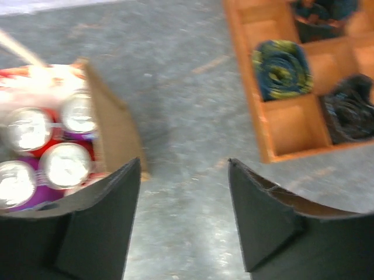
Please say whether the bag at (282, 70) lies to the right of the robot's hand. Yep
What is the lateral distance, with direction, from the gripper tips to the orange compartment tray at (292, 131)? Right by 179 millimetres
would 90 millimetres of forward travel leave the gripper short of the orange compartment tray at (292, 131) Yep
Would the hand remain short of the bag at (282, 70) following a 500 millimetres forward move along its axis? Nope
